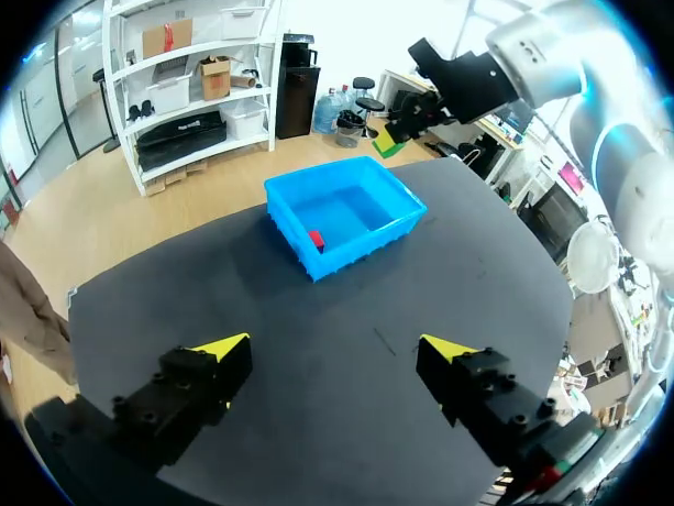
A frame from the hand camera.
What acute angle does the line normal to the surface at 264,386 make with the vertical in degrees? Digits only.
0

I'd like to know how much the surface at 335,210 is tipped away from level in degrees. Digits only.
3

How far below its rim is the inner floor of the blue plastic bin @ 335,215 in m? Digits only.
0.069

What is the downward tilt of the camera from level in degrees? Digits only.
53

